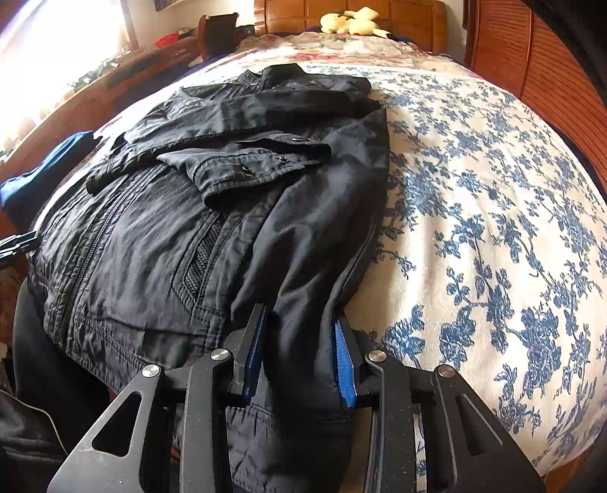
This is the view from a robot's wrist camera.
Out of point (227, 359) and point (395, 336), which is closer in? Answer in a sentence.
Between point (227, 359) and point (395, 336), the lens is nearest to point (227, 359).

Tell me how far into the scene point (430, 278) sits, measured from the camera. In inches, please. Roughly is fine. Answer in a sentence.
Along the camera's viewing axis, point (430, 278) is 5 inches out.

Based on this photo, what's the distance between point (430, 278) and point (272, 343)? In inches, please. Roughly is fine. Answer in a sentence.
The real-world distance between point (430, 278) and point (272, 343) is approximately 4 inches.

